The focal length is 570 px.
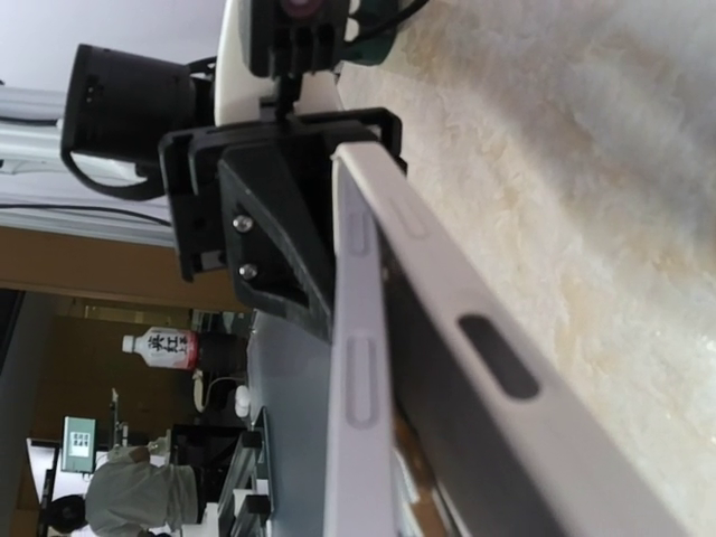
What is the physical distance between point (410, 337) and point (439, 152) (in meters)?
0.332

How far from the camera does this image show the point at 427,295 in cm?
9.3

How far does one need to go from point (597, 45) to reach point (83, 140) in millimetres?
256

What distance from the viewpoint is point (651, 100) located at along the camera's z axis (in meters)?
0.224

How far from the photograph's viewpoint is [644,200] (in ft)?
0.740

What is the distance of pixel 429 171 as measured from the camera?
1.408 ft

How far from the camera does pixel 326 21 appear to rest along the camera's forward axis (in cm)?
18.4

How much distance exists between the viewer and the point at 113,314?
6.069 m

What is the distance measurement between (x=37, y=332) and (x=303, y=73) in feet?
21.427

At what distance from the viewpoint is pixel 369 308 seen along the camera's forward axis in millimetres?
91

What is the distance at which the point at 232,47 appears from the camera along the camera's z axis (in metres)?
0.205

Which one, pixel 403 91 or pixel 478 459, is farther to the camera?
pixel 403 91

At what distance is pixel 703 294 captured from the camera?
0.193 meters

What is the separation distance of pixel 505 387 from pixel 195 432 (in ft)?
11.917

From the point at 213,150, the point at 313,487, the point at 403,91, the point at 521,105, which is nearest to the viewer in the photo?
the point at 213,150

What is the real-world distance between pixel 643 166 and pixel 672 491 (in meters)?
0.134

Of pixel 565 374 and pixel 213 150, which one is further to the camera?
pixel 565 374

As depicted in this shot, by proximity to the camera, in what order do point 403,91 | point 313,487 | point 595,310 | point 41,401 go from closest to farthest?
point 595,310
point 403,91
point 313,487
point 41,401

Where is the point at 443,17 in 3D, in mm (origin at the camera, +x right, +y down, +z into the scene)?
(73, -201, 432)

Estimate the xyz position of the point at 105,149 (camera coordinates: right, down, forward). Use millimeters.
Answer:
(-120, -58, 262)

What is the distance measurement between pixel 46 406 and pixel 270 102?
6.014 metres

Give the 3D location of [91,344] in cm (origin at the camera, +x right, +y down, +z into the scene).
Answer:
(-280.9, 80.6, 579.1)

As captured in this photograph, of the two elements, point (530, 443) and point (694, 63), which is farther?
point (694, 63)
